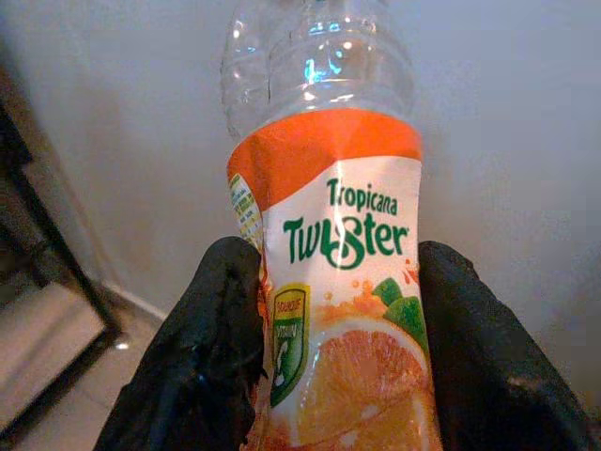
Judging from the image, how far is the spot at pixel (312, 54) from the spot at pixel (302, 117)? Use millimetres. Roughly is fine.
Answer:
28 millimetres
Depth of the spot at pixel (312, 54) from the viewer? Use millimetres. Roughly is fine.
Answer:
98 millimetres
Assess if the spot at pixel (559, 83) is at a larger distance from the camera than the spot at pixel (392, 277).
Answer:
yes
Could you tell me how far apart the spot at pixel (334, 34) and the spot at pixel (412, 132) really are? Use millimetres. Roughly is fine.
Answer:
36 millimetres
